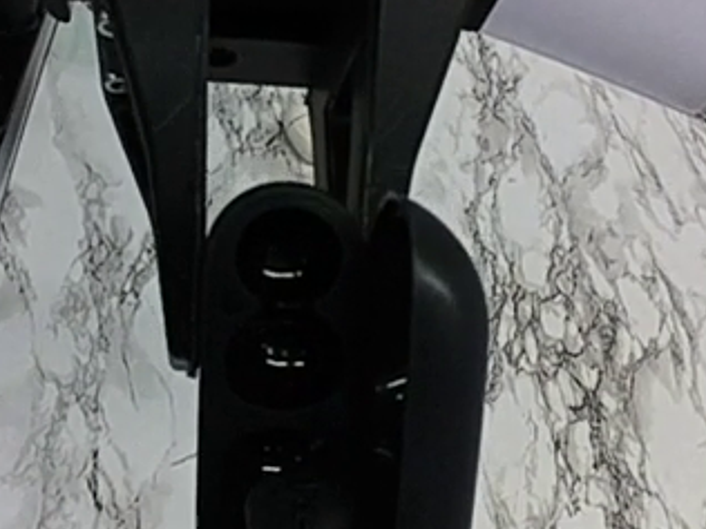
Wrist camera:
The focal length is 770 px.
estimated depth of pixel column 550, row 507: 0.45 m
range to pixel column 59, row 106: 0.44 m
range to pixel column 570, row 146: 0.64 m
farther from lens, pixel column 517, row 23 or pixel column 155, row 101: Pixel column 517, row 23
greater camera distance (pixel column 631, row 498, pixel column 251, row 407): Pixel column 631, row 498
